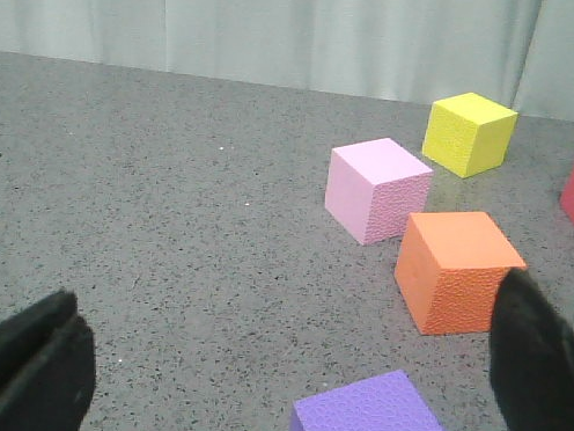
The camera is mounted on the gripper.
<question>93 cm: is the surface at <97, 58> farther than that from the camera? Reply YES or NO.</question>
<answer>NO</answer>
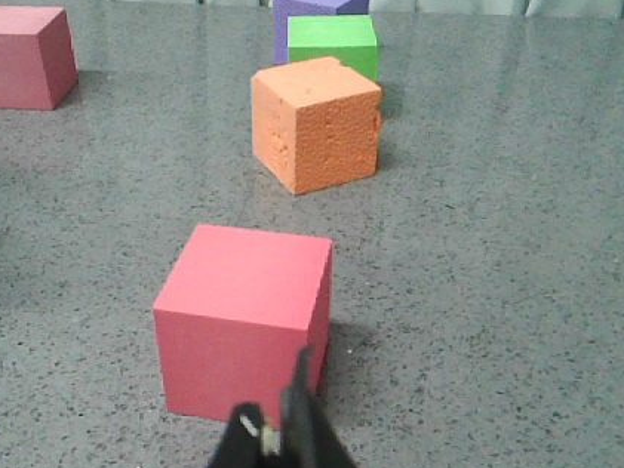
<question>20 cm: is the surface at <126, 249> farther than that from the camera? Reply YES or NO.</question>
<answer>YES</answer>
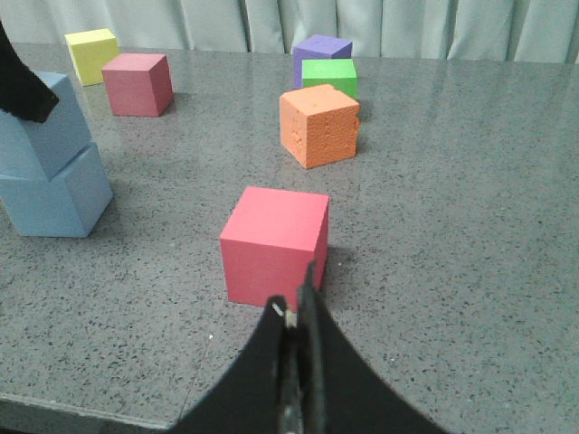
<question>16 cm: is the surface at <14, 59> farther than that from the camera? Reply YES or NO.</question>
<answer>YES</answer>
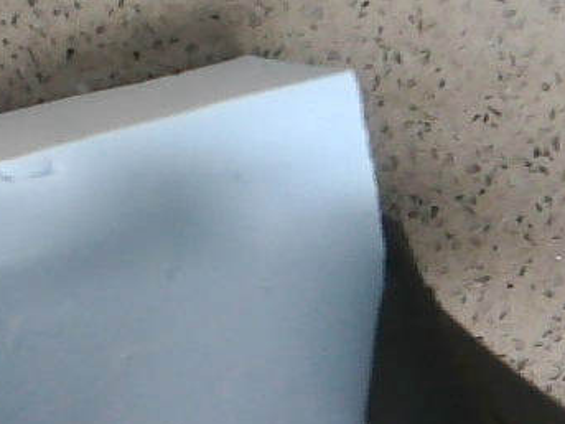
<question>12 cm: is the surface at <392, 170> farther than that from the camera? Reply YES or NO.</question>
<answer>YES</answer>
